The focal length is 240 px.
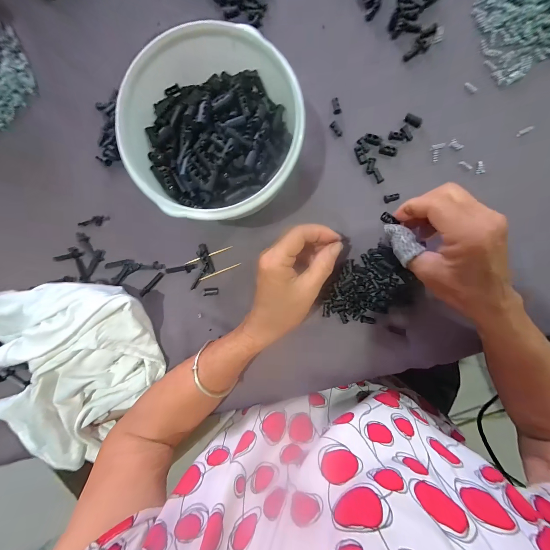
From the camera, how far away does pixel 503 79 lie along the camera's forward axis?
10.09 inches

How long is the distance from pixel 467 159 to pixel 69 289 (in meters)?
0.456

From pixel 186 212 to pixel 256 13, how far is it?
0.247 metres

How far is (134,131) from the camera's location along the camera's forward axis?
0.739 ft

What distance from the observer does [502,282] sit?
0.185 meters

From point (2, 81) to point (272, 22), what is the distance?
316 mm

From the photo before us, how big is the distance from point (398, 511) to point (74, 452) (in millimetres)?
350

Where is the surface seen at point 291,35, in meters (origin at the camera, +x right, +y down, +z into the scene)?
(0.018, -0.266, 0.267)

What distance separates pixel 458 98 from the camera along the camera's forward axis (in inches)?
10.24

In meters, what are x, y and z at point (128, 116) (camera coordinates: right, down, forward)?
(-0.131, -0.143, 0.216)

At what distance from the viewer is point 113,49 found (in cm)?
29.1

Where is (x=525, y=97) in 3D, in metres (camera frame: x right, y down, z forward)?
(0.267, -0.189, 0.256)

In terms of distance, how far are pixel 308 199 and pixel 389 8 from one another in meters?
0.218

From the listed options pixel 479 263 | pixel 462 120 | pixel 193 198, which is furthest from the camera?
pixel 462 120

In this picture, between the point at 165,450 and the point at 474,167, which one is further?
the point at 474,167

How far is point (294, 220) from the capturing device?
28.2 cm

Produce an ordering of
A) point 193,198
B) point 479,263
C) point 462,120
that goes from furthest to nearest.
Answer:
point 462,120 > point 193,198 > point 479,263

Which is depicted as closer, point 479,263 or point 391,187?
point 479,263

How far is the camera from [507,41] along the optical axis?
0.832ft

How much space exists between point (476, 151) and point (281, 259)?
9.99 inches

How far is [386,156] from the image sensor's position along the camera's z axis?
269 mm

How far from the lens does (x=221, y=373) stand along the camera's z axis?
0.795ft

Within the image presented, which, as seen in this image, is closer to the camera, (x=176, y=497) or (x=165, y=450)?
(x=176, y=497)
